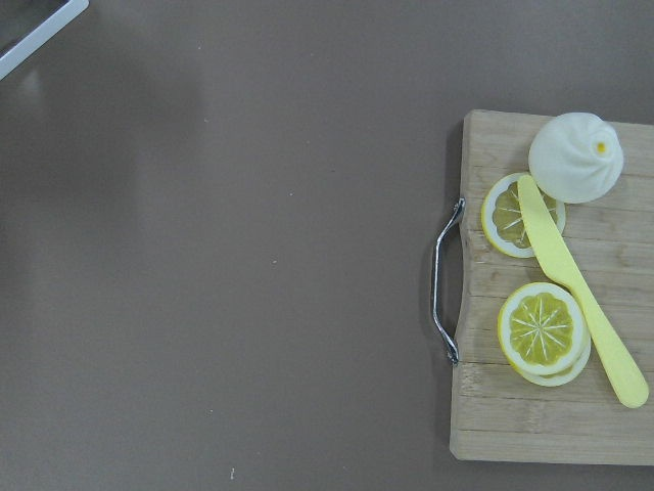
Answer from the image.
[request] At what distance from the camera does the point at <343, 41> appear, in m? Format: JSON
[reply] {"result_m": 0.343}
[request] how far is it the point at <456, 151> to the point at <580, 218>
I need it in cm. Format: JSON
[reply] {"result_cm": 9.7}
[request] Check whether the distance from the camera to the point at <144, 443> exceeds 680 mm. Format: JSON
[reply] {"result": false}
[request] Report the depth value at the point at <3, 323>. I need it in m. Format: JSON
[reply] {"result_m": 0.315}
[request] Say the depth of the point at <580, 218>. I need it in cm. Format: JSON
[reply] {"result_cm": 33.1}
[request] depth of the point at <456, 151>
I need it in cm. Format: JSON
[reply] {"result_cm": 34.3}
